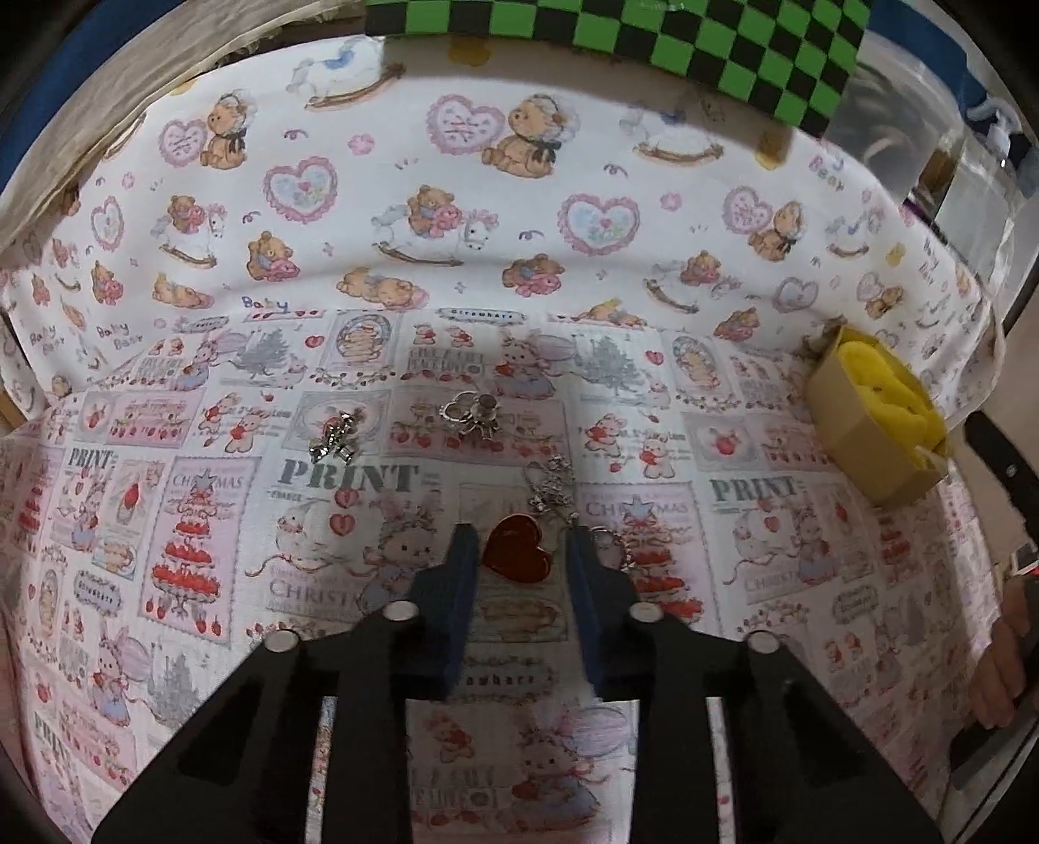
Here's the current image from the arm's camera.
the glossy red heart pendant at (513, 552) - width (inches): 0.9
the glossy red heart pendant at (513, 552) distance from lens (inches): 5.0
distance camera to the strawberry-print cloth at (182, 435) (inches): 5.3
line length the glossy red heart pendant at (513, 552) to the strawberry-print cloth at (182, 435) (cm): 15.7
